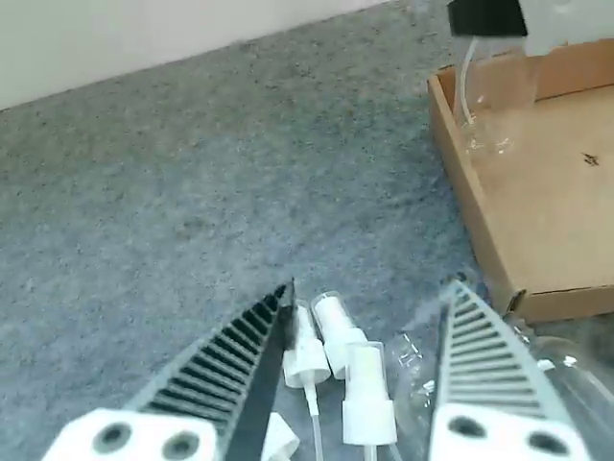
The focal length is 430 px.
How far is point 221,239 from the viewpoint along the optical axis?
11.14 inches

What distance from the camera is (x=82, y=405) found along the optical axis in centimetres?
24.0

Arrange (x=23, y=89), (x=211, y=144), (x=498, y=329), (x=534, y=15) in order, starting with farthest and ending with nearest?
1. (x=23, y=89)
2. (x=211, y=144)
3. (x=534, y=15)
4. (x=498, y=329)

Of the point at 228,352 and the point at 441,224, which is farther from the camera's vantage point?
the point at 441,224

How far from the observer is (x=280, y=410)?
0.715ft

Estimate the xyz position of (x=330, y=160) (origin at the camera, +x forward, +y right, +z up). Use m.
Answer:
(0.301, 0.016, 0.048)

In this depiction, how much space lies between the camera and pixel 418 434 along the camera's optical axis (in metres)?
0.200

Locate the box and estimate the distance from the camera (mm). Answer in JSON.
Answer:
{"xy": [547, 212], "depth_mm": 247}

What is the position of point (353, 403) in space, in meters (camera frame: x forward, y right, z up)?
(0.185, 0.020, -0.074)

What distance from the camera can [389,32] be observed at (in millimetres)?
364

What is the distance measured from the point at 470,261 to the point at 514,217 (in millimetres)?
39

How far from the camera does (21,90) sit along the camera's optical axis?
411mm

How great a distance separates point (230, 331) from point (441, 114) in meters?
0.197

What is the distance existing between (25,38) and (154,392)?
41.1cm

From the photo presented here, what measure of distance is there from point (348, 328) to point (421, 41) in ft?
0.825

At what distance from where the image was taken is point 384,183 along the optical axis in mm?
281

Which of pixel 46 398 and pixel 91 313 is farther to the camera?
pixel 91 313

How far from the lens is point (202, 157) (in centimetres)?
32.8
